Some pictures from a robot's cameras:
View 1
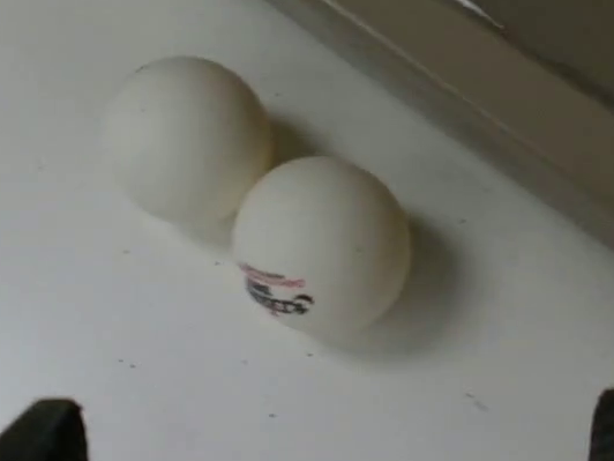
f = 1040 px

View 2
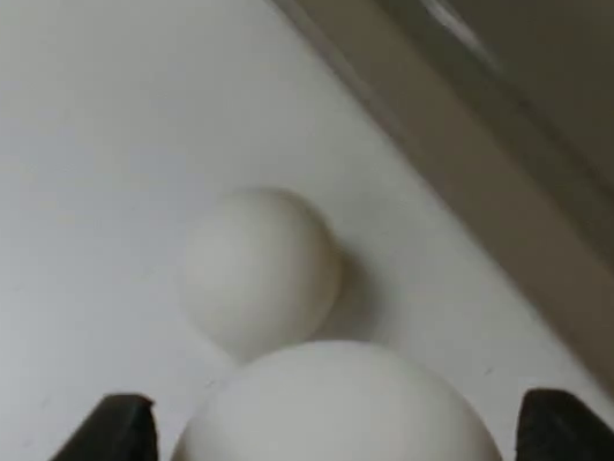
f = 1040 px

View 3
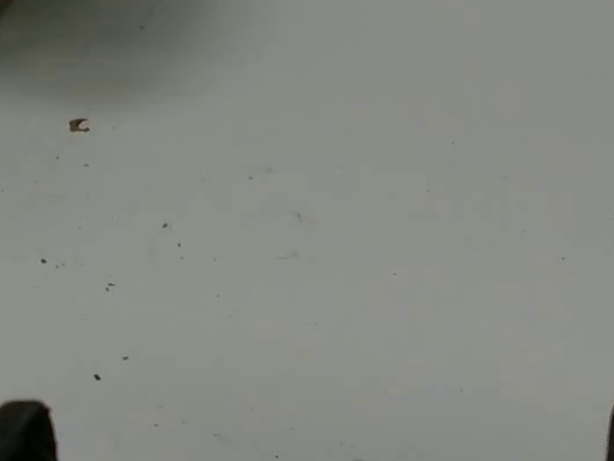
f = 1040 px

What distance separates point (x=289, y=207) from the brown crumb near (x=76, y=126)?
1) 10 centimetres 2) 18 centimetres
1)
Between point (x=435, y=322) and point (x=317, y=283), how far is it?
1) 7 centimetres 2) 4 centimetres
2)
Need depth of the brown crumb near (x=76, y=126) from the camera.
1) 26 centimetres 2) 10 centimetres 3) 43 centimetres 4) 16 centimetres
3)
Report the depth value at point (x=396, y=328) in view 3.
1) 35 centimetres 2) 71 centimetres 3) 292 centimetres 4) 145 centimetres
1)
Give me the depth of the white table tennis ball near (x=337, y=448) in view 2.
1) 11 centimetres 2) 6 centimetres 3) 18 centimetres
1)
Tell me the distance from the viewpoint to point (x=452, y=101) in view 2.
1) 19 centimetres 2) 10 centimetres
1)
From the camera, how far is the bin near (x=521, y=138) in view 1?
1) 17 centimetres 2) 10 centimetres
1)
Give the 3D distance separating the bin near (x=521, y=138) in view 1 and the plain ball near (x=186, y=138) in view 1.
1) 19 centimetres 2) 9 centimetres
2)
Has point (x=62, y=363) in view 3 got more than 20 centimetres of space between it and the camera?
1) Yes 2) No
1)
